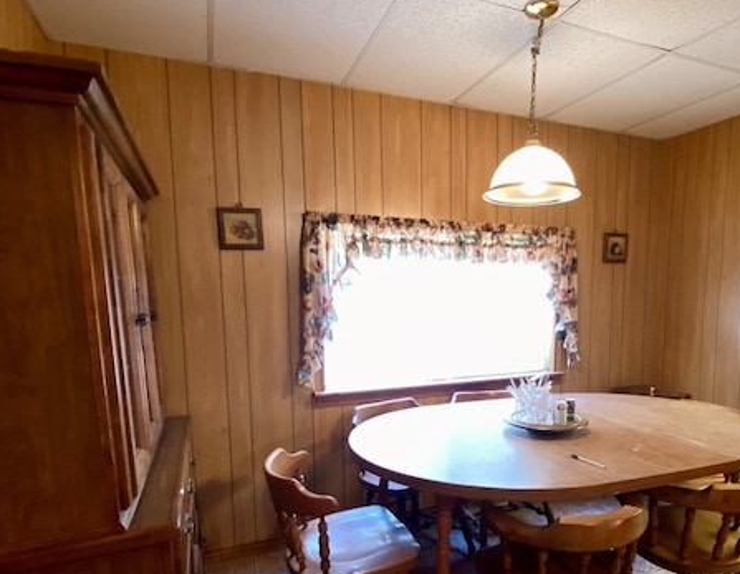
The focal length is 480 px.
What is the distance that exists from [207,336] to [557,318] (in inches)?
86.2

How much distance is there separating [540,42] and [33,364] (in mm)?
2219

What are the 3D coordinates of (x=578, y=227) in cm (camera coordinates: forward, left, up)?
(320, -143, 39)

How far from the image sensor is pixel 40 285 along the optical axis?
1092 millimetres

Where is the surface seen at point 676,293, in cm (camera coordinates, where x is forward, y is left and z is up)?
(331, -223, -6)

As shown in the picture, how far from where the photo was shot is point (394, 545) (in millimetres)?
1625

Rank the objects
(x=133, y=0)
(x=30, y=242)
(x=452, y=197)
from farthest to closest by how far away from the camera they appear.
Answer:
(x=452, y=197), (x=133, y=0), (x=30, y=242)

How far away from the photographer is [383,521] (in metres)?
1.80

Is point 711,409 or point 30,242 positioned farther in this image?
point 711,409

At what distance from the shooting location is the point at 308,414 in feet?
8.54

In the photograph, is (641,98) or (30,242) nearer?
(30,242)

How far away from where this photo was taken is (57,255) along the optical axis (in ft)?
3.61

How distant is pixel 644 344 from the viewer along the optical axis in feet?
11.1

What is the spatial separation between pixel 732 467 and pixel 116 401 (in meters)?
1.89

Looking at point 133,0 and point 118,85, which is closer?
point 133,0

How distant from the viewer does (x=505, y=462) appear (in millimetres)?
1551

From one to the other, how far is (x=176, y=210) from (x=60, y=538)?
1631 mm

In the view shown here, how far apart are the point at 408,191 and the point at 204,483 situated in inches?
75.9

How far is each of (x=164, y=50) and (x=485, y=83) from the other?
1560 mm

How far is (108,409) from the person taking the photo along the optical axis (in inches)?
44.5

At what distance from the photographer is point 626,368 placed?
3347mm

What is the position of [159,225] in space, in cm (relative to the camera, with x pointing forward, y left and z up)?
(240, 99, 28)

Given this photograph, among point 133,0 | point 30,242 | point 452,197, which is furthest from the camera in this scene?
point 452,197
